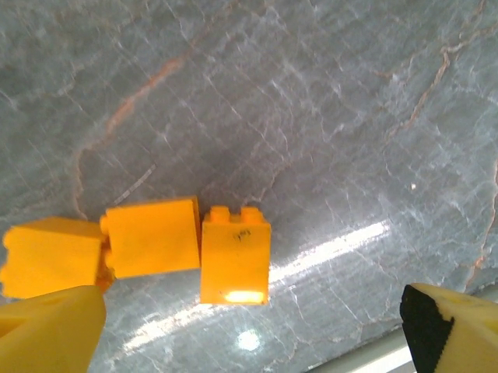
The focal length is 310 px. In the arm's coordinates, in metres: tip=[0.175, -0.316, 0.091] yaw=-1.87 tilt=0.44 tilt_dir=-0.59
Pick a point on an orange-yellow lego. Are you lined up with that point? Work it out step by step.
Orange-yellow lego: at (236, 240)
Going straight down, the gripper lands at: (236, 259)
Error right in the image ~ -0.001 m
Error up in the image ~ 0.009 m
Image right, in the arm's axes = (cos(yaw), sin(yaw)) = (cos(-1.87), sin(-1.87)) = (-0.295, -0.956)
Image up, in the arm's axes = (-sin(yaw), cos(yaw)) = (0.956, -0.295)
Move = error right * image right + error up * image up = -0.001 * (-0.295, -0.956) + 0.009 * (0.956, -0.295) = (0.009, -0.002) m
Goal = tip + move = (0.175, -0.316) + (0.009, -0.002) = (0.184, -0.318) m
Distance to move = sqrt(0.009**2 + (-0.002)**2) = 0.009 m
Lined up (within 0.02 m)? 0.009 < 0.02, so yes
